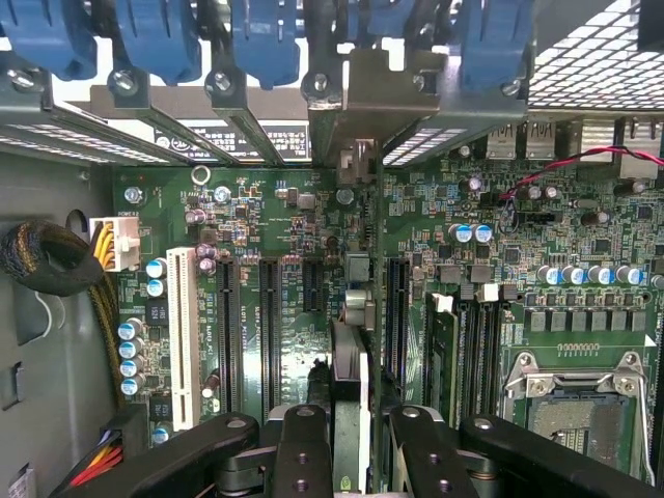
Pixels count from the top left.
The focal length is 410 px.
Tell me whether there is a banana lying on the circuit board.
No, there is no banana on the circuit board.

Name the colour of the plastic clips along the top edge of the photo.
Blue

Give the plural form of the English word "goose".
Geese

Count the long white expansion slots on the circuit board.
One

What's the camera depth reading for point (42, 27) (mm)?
70

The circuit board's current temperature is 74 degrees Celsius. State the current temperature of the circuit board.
The circuit board is at 74 degrees Celsius.

